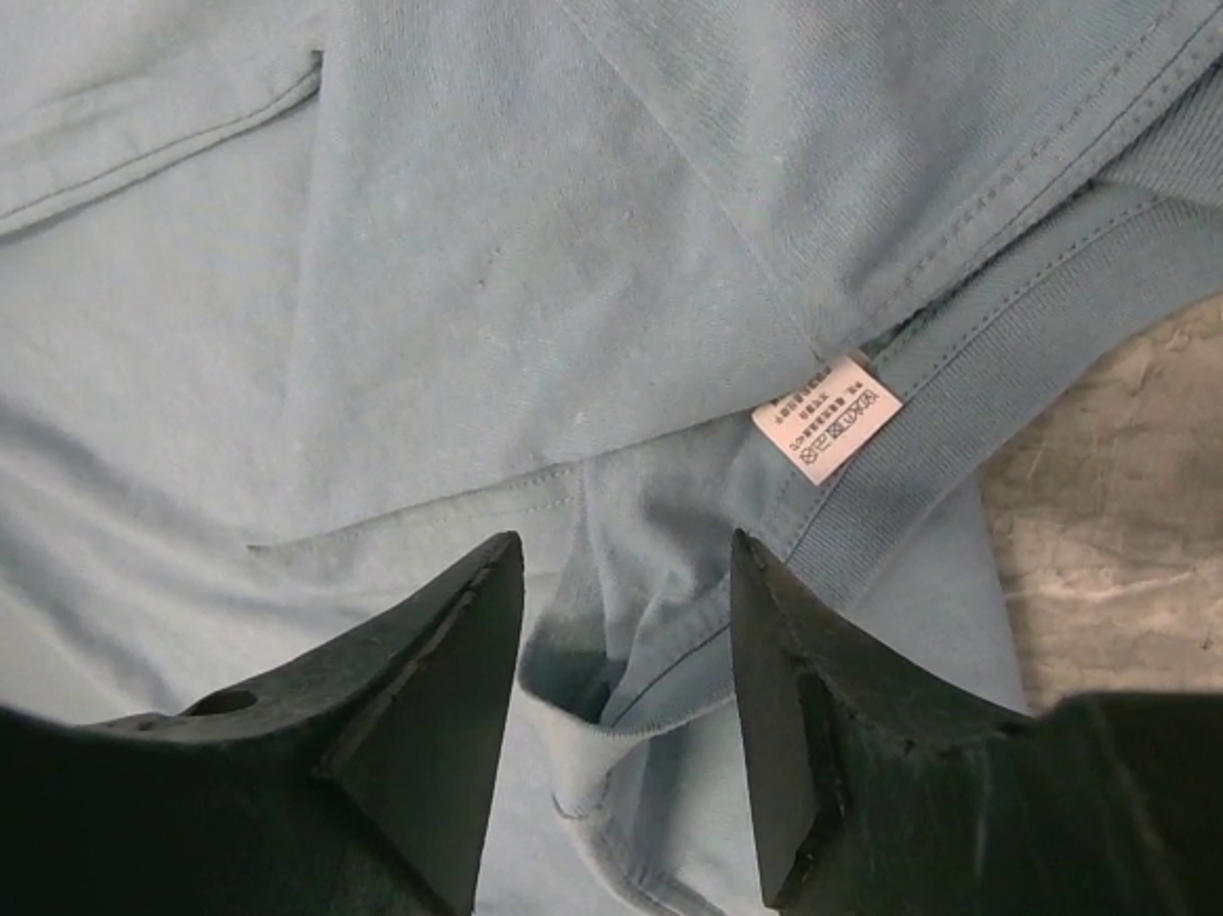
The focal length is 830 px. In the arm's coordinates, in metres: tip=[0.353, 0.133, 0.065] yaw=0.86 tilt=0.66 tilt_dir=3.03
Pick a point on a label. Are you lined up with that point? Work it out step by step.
Label: pixel (826, 415)
Spot straight below the gripper: (718, 465)
Gap right in the image ≈ 0.024 m
Gap up in the image ≈ 0.014 m
Image right, in the arm's axes = (cos(yaw), sin(yaw)) = (cos(0.86), sin(0.86)) = (0.652, 0.758)
Image up, in the arm's axes = (-sin(yaw), cos(yaw)) = (-0.758, 0.652)
Move = gap right * image right + gap up * image up = 0.024 * (0.652, 0.758) + 0.014 * (-0.758, 0.652) = (0.005, 0.027) m
Goal = tip + move = (0.353, 0.133) + (0.005, 0.027) = (0.358, 0.160) m
Distance to move = sqrt(0.005^2 + 0.027^2) = 0.027 m
Lined up (within 0.02 m)? 0.027 >= 0.02, so no
